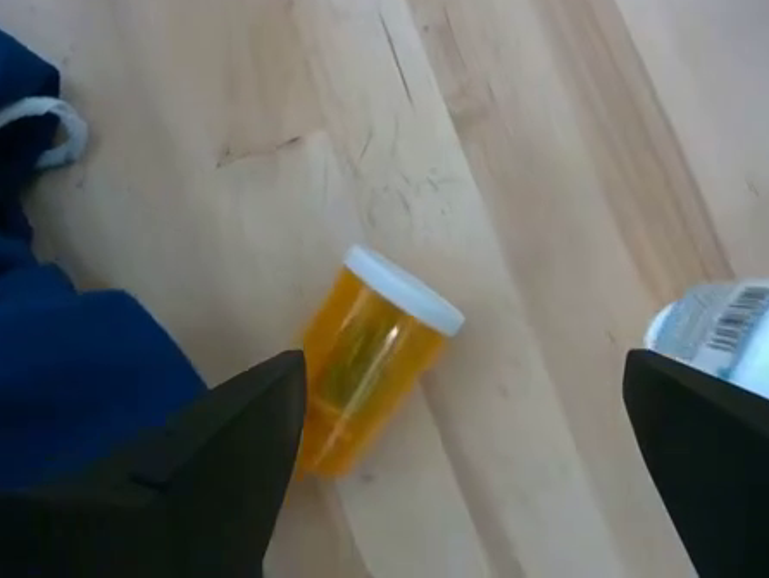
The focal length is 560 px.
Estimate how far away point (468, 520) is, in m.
0.21
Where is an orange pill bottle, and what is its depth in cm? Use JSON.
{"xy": [385, 325], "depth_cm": 17.3}
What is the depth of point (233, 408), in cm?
7.8
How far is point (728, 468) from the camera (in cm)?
7.6
